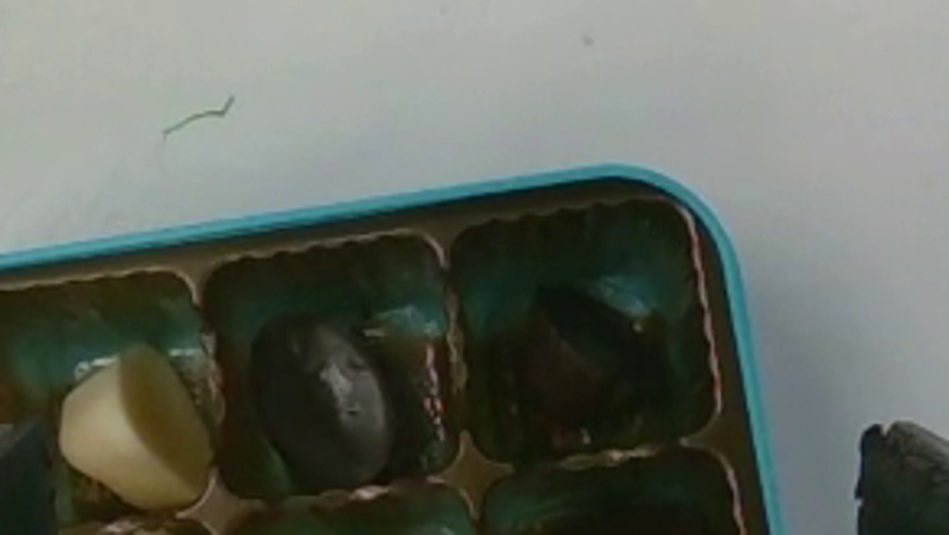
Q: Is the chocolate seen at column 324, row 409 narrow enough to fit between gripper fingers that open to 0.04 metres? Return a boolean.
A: True
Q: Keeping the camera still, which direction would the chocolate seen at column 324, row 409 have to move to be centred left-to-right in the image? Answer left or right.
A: Right.
